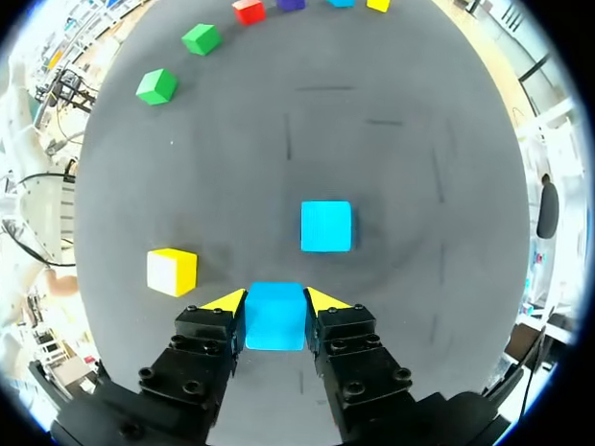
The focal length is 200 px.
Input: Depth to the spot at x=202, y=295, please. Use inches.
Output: Maybe 5.9 in.
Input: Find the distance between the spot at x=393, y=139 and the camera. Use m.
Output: It's 0.144 m away.
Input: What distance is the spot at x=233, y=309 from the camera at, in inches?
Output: 3.0 in, roughly.
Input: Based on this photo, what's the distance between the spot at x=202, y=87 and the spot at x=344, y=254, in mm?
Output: I get 203 mm.
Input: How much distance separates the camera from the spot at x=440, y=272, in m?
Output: The spot at x=440, y=272 sits about 0.141 m away.
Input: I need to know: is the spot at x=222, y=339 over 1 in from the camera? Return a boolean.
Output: true
